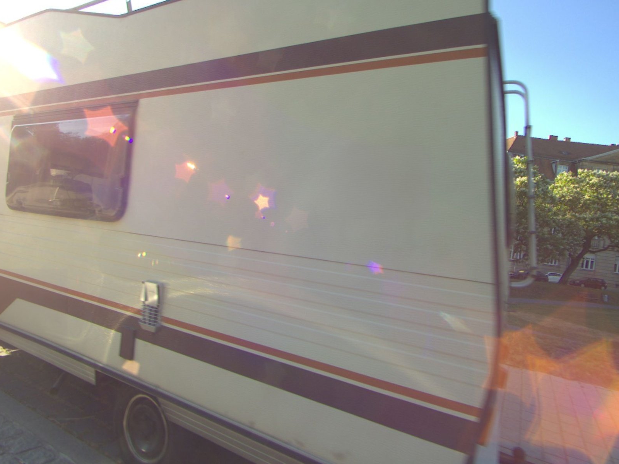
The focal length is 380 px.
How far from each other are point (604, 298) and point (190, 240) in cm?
4103

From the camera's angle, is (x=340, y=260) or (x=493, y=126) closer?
(x=493, y=126)

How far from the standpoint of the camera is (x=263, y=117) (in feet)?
5.11

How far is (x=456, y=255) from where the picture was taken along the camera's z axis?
3.83 ft

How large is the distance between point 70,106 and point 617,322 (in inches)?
1034

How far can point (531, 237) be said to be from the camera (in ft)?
9.37

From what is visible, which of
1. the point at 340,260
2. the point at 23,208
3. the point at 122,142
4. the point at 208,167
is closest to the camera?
the point at 340,260

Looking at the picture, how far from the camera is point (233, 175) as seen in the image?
1.64m

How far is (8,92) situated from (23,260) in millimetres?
1214

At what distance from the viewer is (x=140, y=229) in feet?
6.59

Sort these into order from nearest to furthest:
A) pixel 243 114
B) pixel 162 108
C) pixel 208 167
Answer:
pixel 243 114 → pixel 208 167 → pixel 162 108

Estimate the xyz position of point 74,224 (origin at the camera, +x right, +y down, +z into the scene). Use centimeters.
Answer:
(-143, -4, 229)

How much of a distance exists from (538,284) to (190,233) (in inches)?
95.6

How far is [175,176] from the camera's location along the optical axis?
1.94 metres

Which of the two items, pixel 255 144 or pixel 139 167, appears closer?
pixel 255 144

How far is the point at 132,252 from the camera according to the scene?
2.02 meters

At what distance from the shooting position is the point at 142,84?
207 cm

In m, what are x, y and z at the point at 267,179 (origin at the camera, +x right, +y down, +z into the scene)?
(-0.18, -0.22, 1.68)

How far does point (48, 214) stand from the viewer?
2499 millimetres

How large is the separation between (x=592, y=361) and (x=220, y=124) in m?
6.41

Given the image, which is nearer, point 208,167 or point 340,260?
point 340,260

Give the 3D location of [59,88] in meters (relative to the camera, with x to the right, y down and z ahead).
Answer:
(-1.59, -0.88, 2.41)

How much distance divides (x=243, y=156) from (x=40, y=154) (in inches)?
78.4
